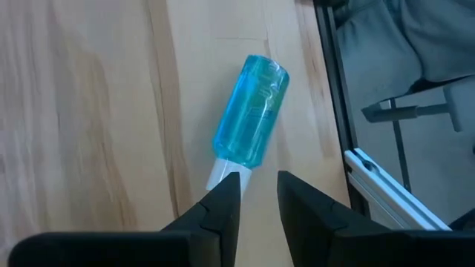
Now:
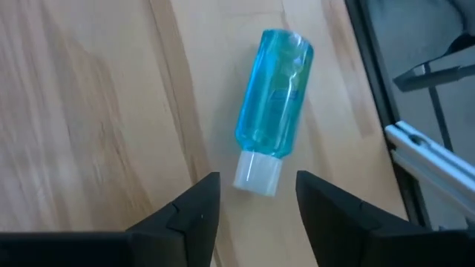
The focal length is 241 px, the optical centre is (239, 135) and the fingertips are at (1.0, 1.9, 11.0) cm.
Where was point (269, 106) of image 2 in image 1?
[245, 121]
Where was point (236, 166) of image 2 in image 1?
[210, 172]
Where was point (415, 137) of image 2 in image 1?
[368, 163]
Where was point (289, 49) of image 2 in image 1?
[268, 74]
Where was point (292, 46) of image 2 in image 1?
[271, 72]
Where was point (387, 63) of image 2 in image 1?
[352, 96]
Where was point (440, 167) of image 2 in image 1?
[386, 192]
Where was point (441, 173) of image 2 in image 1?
[385, 197]
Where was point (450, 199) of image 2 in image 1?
[391, 220]
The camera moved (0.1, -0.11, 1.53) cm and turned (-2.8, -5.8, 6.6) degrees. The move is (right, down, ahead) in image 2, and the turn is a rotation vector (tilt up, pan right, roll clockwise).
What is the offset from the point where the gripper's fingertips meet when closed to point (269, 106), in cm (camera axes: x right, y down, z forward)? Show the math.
Match in image 1: (245, 121)
Lens distortion: small
Without the rotation = (245, 121) rotated by (2.8, 5.8, -6.6) degrees = (267, 107)
Parallax in x = 267 - 269 = -2 px, too small to triangulate
Depth by eye ≈ 12.3 cm
Right of the camera = (x - centre x) · depth / focal length = (269 - 239) · 12.3 / 241 = 1.5 cm
Down from the camera = (y - centre y) · depth / focal length = (106 - 135) · 12.3 / 241 = -1.5 cm
From the fingertips = (right, down, depth) - fingertips = (1.5, -1.5, 12.3) - (1.0, 1.9, 11.0) = (0.5, -3.4, 1.3) cm
If I closed now, would that point be between the fingertips? no
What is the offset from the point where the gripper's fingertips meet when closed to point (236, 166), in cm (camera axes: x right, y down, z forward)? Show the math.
Match in image 1: (210, 172)
Lens distortion: small
Without the rotation = (210, 172) rotated by (2.8, 5.8, -6.6) degrees = (238, 161)
Parallax in y = 161 - 166 = -5 px, too small to triangulate
Depth by eye ≈ 13.3 cm
Right of the camera = (x - centre x) · depth / focal length = (236 - 239) · 13.3 / 241 = -0.2 cm
Down from the camera = (y - centre y) · depth / focal length = (166 - 135) · 13.3 / 241 = 1.7 cm
From the fingertips = (right, down, depth) - fingertips = (-0.2, 1.7, 13.3) - (1.0, 1.9, 11.0) = (-1.2, -0.2, 2.3) cm
If I closed now, would that point be between the fingertips? no
